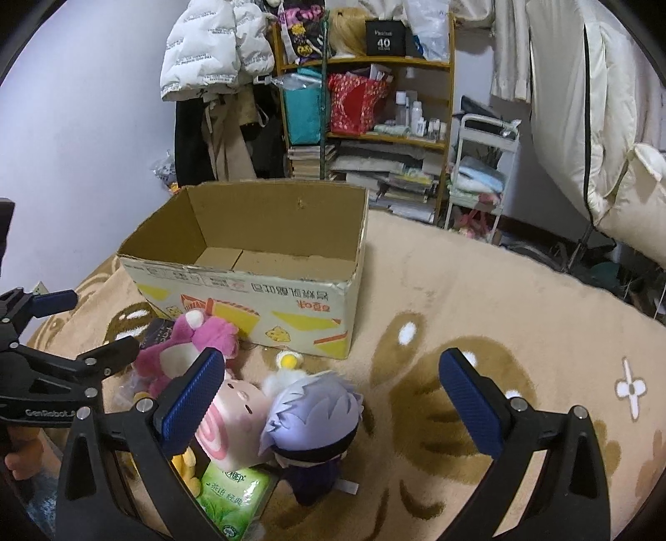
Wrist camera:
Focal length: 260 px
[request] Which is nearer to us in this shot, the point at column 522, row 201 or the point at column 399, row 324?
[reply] the point at column 399, row 324
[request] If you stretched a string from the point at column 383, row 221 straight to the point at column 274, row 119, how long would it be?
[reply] 97.4 centimetres
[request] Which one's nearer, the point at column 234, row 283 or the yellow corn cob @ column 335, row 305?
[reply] This image doesn't seem to have a yellow corn cob in it.
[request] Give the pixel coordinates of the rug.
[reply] column 478, row 300
